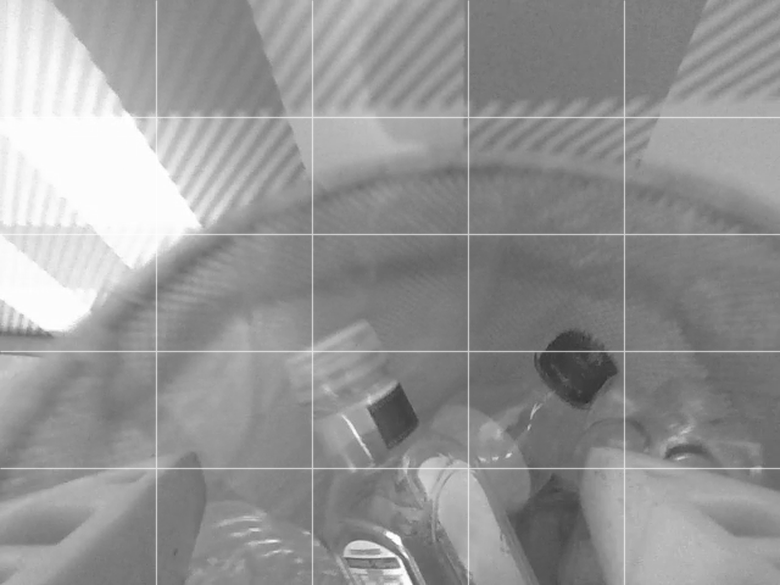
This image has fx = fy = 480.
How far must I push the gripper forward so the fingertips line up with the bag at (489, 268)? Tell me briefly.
Looking down the gripper's axis, the fingertips are behind the bag at (489, 268) by 103 millimetres.
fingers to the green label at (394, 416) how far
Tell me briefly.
The green label at (394, 416) sits 97 millimetres from the gripper's fingertips.
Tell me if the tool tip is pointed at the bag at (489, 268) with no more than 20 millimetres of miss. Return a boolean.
false
